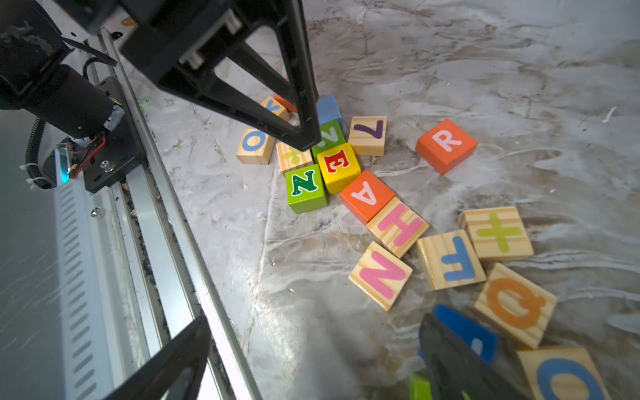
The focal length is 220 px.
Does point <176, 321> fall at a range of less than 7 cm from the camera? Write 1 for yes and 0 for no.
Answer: 0
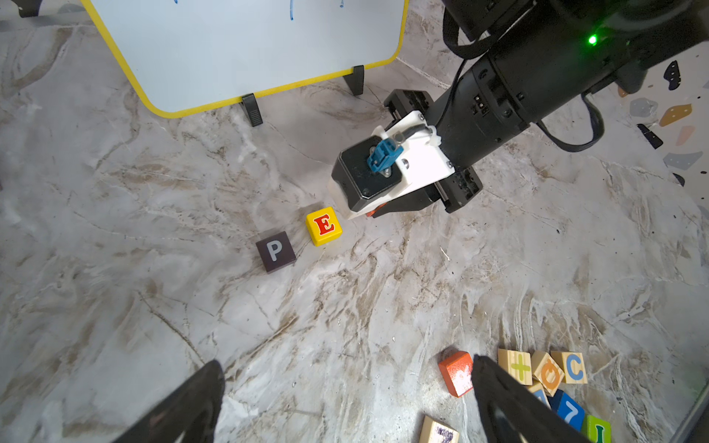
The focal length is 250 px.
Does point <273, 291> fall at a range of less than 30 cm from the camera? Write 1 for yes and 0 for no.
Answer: 1
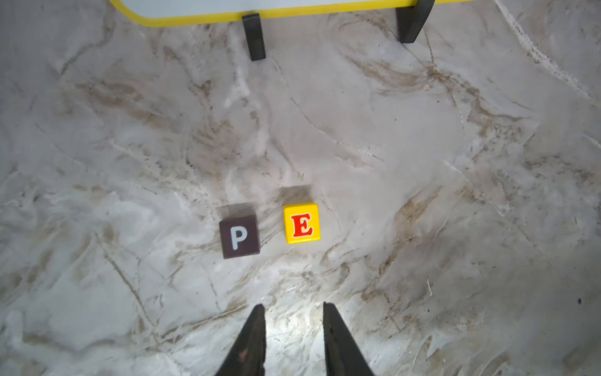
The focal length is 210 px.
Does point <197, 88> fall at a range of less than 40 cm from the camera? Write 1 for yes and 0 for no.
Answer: 1
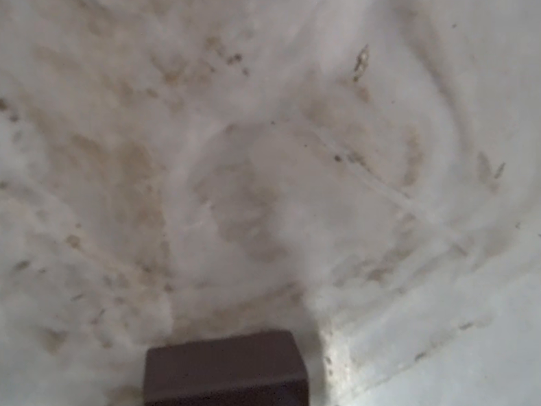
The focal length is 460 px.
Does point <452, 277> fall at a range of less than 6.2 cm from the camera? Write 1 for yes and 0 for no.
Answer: 0
